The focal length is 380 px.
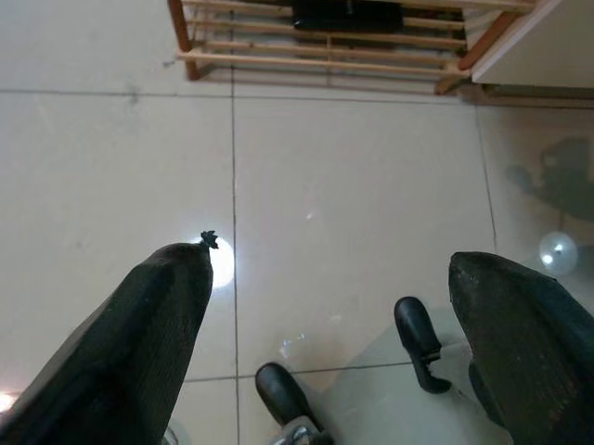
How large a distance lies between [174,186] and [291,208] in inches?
9.15

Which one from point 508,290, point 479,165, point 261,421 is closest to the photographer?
point 508,290

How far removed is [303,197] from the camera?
2.494 feet

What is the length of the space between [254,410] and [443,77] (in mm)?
803

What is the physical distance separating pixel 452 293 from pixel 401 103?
2.673ft

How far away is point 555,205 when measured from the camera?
2.798ft

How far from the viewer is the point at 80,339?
0.198 feet

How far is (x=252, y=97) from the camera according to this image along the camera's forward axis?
791mm

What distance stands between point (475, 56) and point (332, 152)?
354 millimetres

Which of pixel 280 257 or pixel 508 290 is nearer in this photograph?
pixel 508 290

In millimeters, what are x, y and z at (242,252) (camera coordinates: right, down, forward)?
(-112, 56, 722)

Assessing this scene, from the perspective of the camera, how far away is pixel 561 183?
2.834ft

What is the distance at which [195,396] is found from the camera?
666mm

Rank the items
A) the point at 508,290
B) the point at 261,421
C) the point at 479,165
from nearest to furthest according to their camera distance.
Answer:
the point at 508,290, the point at 261,421, the point at 479,165

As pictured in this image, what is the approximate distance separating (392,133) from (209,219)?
0.433m

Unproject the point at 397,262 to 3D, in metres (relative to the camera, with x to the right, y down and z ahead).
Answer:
(0.194, 0.080, 0.761)

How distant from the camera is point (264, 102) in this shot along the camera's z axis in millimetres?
793

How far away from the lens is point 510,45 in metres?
0.685

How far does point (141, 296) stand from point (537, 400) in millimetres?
74

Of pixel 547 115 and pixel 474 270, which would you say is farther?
pixel 547 115

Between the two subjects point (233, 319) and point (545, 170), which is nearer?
point (233, 319)

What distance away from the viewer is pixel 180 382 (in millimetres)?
83

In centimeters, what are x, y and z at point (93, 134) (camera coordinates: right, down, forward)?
(-40.7, -17.3, 73.3)
